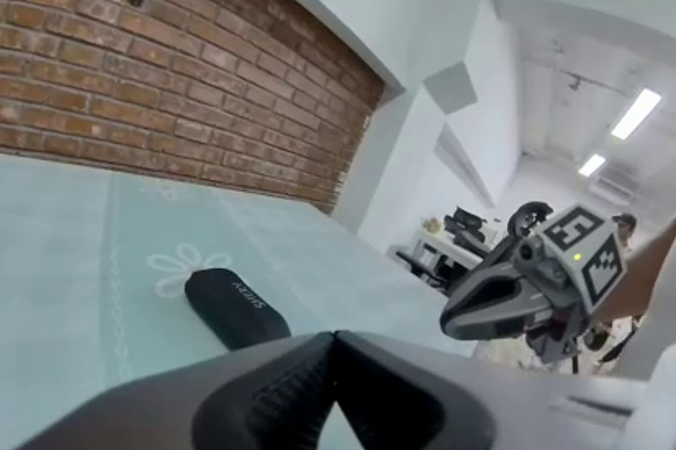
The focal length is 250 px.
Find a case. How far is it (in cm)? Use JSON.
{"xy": [236, 308], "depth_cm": 25.3}
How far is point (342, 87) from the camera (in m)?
0.99
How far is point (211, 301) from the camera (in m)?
0.26
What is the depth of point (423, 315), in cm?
50.9
